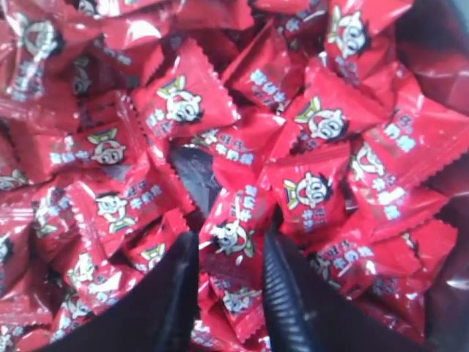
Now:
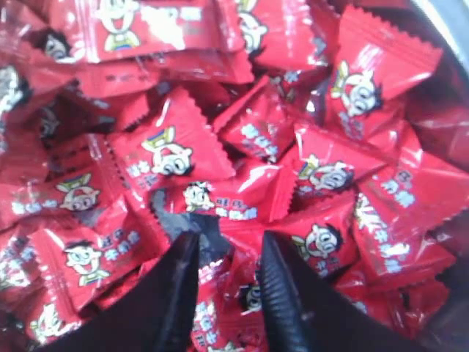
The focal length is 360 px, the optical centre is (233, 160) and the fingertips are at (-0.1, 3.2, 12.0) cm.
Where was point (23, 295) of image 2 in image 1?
[60, 242]
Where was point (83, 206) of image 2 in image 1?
[112, 160]
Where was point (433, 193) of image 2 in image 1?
[433, 137]
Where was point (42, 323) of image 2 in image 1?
[78, 269]
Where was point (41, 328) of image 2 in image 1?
[77, 274]
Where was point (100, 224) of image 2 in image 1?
[126, 178]
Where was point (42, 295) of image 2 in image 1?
[78, 243]
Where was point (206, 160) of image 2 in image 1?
[214, 107]
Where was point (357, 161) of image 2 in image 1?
[351, 109]
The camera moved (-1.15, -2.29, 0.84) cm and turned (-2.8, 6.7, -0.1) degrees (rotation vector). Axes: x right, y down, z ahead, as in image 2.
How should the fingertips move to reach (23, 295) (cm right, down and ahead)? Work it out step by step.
Match in image 1: (60, 242)
Lens distortion: small
Corrected for the turn = (60, 242) rotated by (2.8, -6.7, 0.1) degrees = (7, 228)
Shift in y = 228 - 295 = -67 px
Pixels from centre = 228 - 160 = 68 px
Depth = (focal length * move down - pixels from centre * move ahead) / shift = (360 * (-2.29) - 68 * 0.84) / (-67) = (-824.4 - 57.12) / (-67) = -881.52 / (-67) = 13.2 cm
Right of the camera: about -7.6 cm
Down from the camera: about 4.8 cm
From the fingertips = (right, down, depth) - fingertips = (-7.6, 4.8, 13.2) - (-0.1, 3.2, 12.0) = (-7.5, 1.6, 1.2) cm
If I closed now, would that point be between the fingertips? no
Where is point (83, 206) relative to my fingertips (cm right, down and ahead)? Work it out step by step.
Match in image 1: (112, 160)
Lens distortion: small
Corrected for the turn = (112, 160) rotated by (2.8, -6.7, 0.1) degrees = (63, 142)
Shift in y = 142 - 206 = -64 px
Pixels from centre = 142 - 160 = -18 px
Depth = (focal length * move down - pixels from centre * move ahead) / shift = (360 * (-2.29) - (-18) * 0.84) / (-64) = (-824.4 - (-15.12)) / (-64) = -809.28 / (-64) = 12.6 cm
Right of the camera = (x - centre x) * depth / focal length = (83 - 233) * 12.6 / 360 = -5.2 cm
Down from the camera = (y - centre y) * depth / focal length = (206 - 160) * 12.6 / 360 = 1.6 cm
From the fingertips = (right, down, depth) - fingertips = (-5.2, 1.6, 12.6) - (-0.1, 3.2, 12.0) = (-5.1, -1.6, 0.6) cm
If I closed now, would that point be between the fingertips? no
